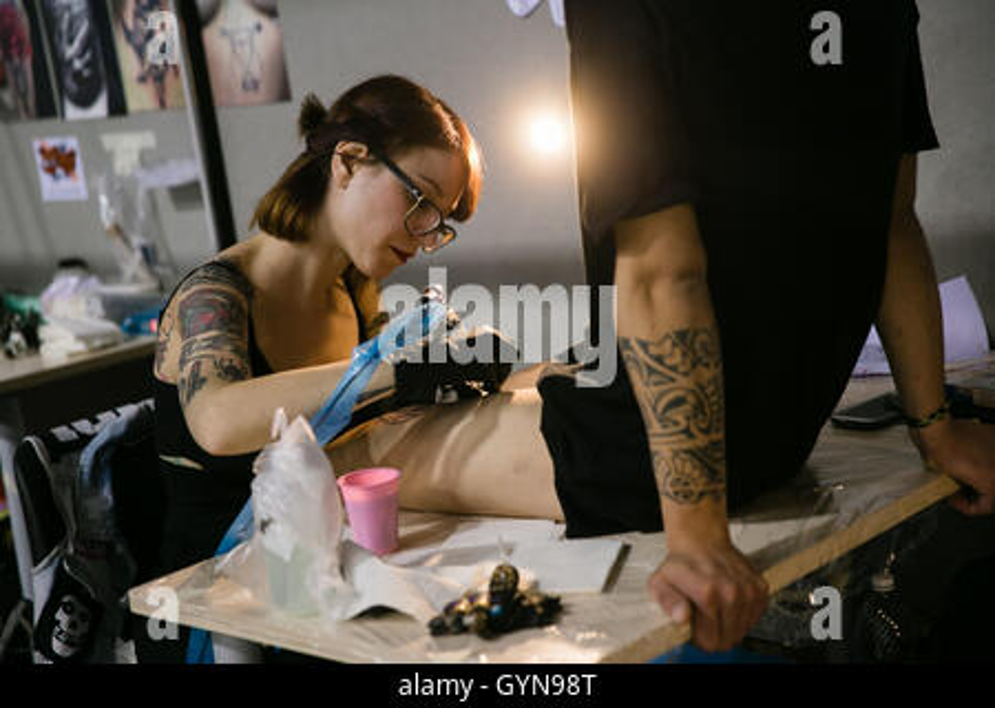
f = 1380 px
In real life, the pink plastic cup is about 0.09 metres long.
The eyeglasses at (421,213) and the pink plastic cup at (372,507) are 0.43 metres apart.
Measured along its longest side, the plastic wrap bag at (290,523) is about 0.18 metres.
